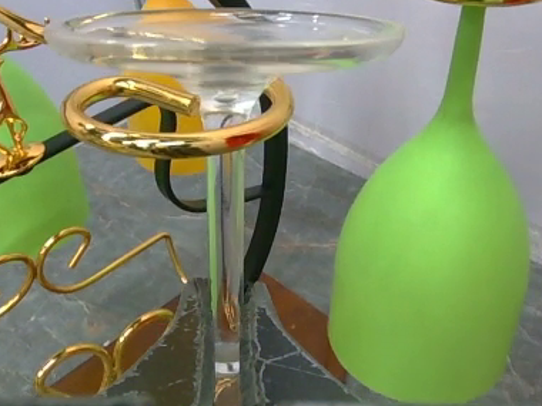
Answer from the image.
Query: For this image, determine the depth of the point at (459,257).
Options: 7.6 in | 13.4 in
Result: 7.6 in
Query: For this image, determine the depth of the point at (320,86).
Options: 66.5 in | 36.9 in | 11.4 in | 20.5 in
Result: 20.5 in
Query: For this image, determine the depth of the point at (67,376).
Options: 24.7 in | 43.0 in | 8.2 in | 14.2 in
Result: 14.2 in
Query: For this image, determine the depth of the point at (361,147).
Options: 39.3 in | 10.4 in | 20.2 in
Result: 20.2 in
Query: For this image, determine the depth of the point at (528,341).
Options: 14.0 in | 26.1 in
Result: 14.0 in
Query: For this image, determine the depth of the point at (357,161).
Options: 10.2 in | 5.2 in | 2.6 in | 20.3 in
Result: 20.3 in
